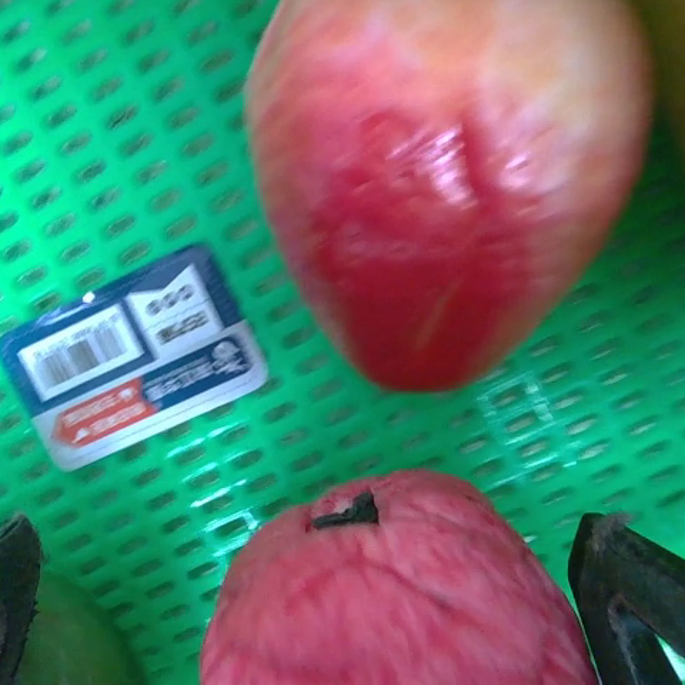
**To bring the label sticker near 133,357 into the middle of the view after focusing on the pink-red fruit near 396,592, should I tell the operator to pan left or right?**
Left.

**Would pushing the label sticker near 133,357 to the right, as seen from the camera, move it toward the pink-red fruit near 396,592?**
Yes.

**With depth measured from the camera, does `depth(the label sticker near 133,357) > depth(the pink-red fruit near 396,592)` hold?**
Yes.

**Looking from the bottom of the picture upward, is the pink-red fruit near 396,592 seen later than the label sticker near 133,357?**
No.

